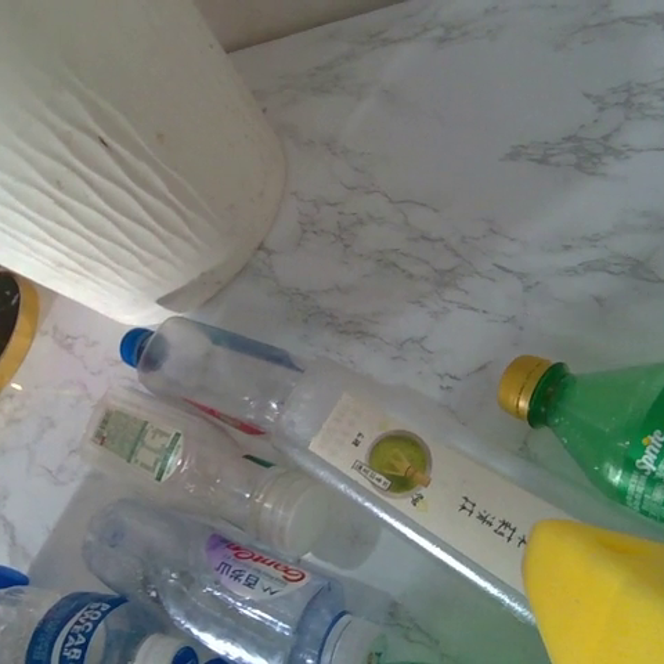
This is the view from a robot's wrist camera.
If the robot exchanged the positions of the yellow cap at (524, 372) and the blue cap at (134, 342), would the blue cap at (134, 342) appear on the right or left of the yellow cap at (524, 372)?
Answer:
Right
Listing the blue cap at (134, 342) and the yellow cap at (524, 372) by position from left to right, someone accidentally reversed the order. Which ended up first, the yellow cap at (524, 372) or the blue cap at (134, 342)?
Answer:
The yellow cap
